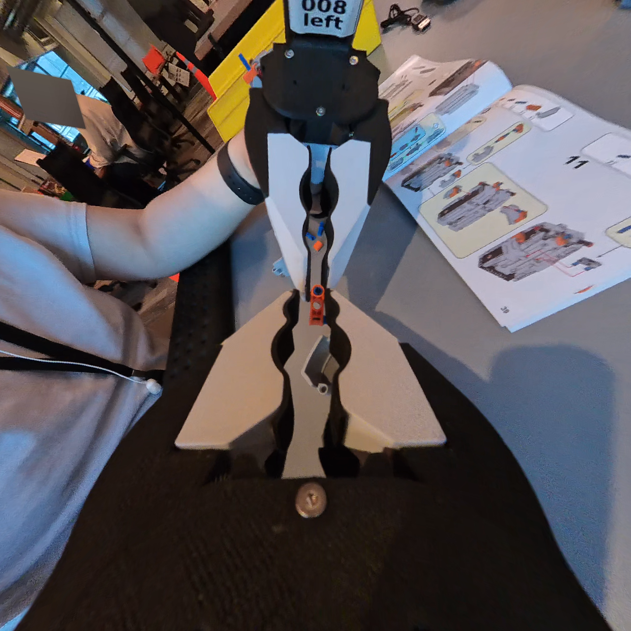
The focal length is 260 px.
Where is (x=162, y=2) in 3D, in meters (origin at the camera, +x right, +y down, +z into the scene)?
(-0.901, -1.842, 1.556)

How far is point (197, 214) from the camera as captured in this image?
1.076 ft

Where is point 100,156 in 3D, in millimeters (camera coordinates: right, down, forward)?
(-2044, -1511, 2512)

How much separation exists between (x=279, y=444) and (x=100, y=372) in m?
0.225

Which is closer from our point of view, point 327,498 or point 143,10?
point 327,498

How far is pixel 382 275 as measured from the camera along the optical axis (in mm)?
221

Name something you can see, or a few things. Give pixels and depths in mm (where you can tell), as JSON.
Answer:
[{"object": "connector", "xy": [316, 307]}, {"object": "open instruction booklet", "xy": [495, 204], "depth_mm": 191}, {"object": "yellow bin", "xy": [235, 88], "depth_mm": 393}]

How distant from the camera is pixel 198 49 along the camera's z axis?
1.199 meters

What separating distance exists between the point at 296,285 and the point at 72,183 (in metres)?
2.534

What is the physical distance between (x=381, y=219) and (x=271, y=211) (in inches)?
5.15

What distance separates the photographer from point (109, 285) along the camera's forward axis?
2.919 meters

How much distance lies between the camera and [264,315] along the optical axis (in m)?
0.111

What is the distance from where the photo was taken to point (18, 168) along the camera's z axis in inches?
173.61

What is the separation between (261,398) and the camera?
75 millimetres

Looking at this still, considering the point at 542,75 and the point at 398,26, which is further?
the point at 398,26

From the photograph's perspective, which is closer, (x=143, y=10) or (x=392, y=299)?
(x=392, y=299)

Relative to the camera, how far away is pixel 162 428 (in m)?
0.067

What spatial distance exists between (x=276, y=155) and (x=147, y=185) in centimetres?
365.1
